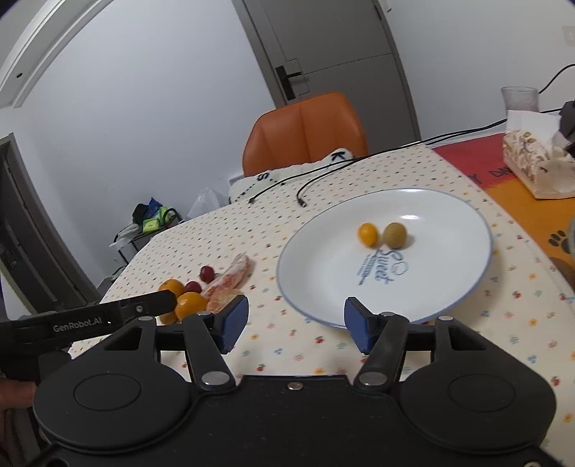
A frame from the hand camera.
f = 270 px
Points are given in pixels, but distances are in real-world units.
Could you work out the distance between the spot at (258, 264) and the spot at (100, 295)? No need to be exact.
Around 2.9 m
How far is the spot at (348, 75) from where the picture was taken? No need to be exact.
Around 1.5 m
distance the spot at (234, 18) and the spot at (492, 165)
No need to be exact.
Around 1.7 m
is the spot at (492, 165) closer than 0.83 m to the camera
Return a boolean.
True
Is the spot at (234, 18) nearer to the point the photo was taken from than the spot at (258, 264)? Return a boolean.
False
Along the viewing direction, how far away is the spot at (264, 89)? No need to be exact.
Around 1.5 m
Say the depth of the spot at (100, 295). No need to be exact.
Around 2.3 m
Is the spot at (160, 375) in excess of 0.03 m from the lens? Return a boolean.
True
